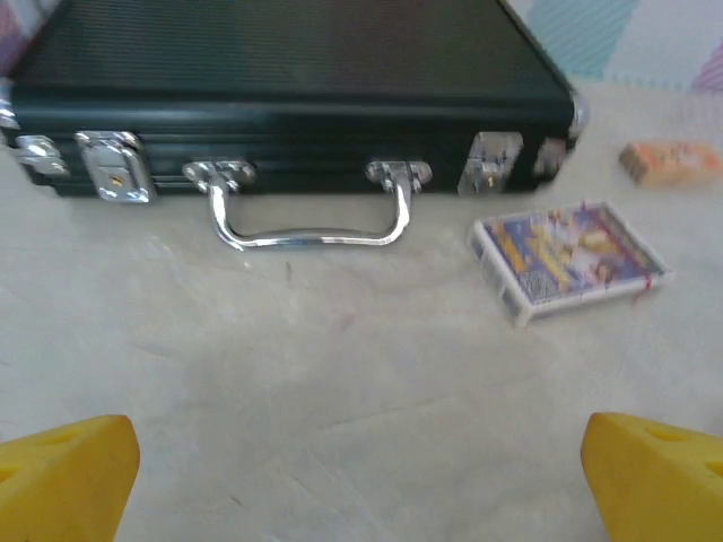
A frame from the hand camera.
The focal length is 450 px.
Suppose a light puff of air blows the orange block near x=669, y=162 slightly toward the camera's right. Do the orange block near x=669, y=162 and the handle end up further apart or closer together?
further apart
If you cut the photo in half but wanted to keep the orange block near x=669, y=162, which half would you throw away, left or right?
left
